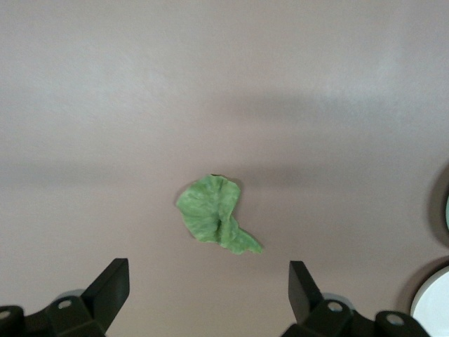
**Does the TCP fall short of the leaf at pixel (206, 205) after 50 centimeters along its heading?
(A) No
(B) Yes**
(A)

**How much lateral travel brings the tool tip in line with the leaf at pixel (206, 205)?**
left by 1.9 centimeters

